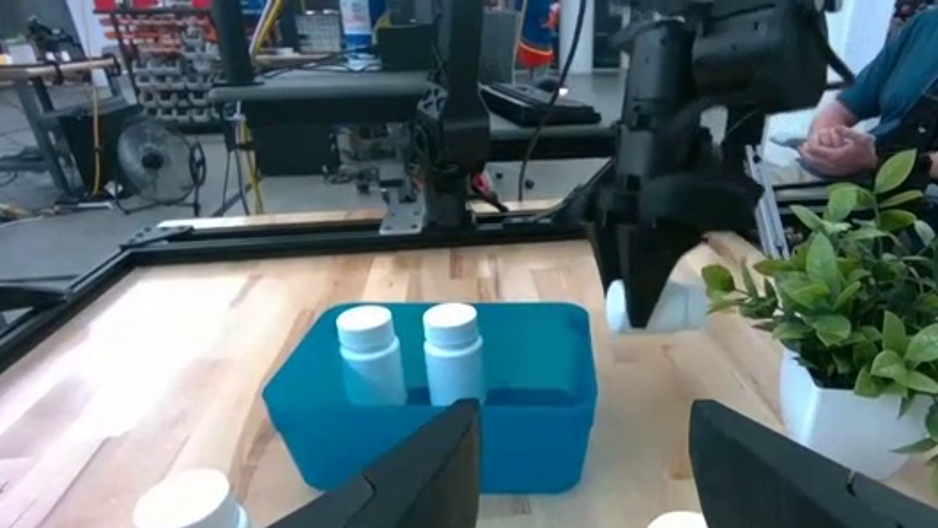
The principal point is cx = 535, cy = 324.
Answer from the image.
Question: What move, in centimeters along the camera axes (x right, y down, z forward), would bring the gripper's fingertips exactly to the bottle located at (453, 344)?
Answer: -6.3, -0.6, 26.5

